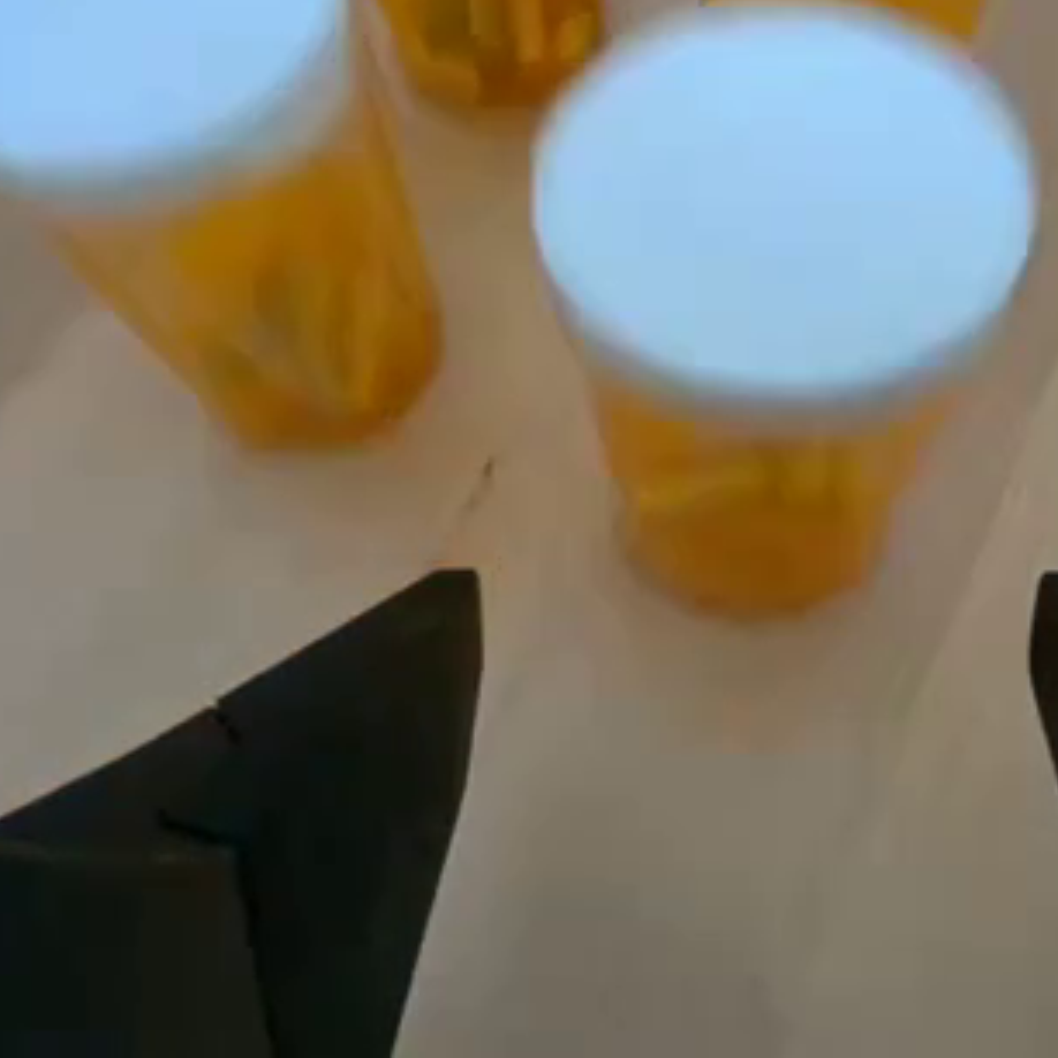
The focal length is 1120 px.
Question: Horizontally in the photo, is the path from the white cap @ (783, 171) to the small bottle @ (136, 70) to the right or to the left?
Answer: Left

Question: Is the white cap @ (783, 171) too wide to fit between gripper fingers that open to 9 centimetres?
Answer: No

